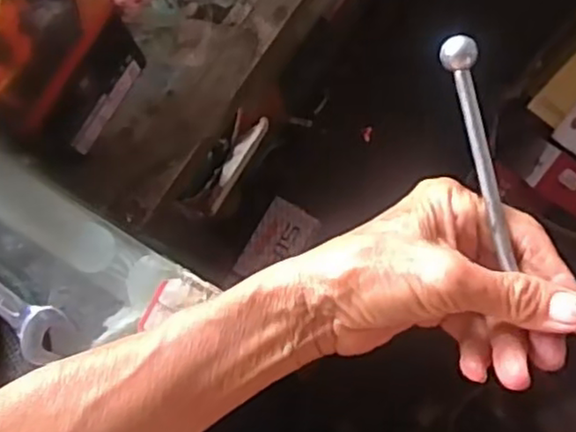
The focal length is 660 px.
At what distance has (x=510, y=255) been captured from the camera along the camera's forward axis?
31.1 centimetres

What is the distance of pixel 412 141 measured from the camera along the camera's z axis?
128.2 centimetres

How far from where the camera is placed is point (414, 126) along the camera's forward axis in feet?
4.189

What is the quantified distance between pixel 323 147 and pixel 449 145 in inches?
10.65

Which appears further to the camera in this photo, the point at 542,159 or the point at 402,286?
the point at 542,159

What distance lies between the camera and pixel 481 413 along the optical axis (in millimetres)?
1134

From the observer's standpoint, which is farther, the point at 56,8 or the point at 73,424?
the point at 56,8

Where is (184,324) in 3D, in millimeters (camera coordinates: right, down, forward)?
(-48, 50, 304)

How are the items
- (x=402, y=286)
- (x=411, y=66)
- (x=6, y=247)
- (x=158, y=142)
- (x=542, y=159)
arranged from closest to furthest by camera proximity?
(x=402, y=286) → (x=6, y=247) → (x=158, y=142) → (x=542, y=159) → (x=411, y=66)

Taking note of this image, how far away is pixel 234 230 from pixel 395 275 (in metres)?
0.806

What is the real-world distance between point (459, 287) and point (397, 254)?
0.028 metres

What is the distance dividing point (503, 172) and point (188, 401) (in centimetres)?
85.0

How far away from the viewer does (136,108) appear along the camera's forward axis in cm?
46.6

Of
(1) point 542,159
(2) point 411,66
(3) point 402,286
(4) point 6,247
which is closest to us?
(3) point 402,286

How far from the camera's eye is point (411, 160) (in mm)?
1288

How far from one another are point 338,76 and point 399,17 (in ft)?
0.474

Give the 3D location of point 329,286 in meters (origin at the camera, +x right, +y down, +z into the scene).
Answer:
(0.018, 0.031, 0.294)

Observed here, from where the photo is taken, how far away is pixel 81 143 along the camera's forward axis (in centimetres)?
44.8

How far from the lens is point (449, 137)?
131.2 cm

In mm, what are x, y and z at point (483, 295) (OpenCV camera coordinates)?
(80, 33, 286)

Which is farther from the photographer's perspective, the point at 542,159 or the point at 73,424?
the point at 542,159

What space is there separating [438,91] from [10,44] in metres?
1.025

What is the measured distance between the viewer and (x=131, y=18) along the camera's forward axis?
0.478 m
